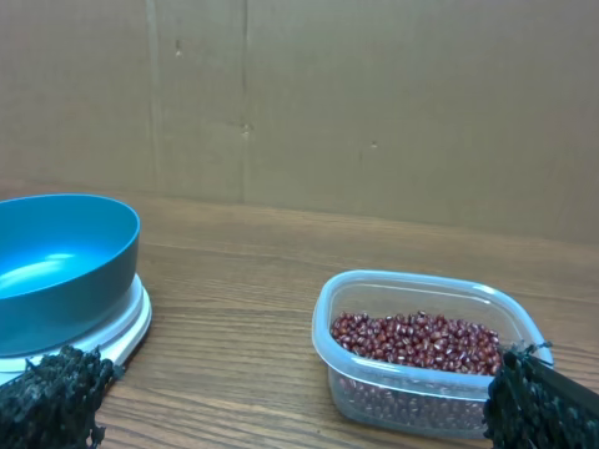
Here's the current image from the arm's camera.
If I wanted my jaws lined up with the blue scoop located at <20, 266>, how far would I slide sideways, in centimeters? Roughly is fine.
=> left by 26 cm
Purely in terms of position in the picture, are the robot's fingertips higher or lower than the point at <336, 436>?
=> higher
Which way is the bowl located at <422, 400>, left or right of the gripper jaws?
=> right
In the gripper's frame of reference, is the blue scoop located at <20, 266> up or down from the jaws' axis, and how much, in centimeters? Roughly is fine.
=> down by 12 cm
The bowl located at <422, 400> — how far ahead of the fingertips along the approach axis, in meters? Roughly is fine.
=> 0.12 m
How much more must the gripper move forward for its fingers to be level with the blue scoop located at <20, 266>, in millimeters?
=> 244 mm
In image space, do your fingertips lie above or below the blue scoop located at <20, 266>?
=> below
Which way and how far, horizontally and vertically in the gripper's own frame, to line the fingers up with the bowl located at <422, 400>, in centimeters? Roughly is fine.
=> right by 8 cm; down by 14 cm
